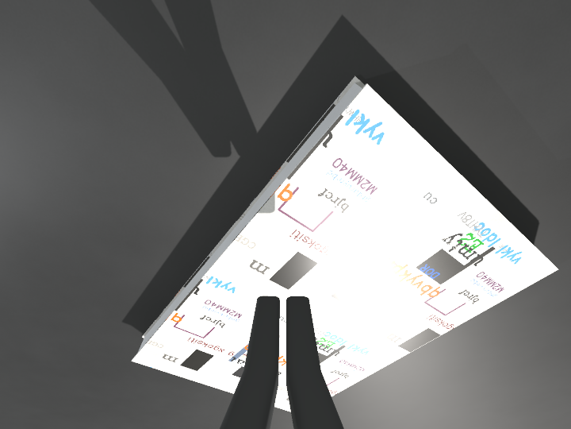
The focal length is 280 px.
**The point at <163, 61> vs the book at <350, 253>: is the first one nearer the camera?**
Yes.

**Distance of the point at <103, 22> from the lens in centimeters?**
10.6

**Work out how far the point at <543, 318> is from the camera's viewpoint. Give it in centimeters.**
21.4

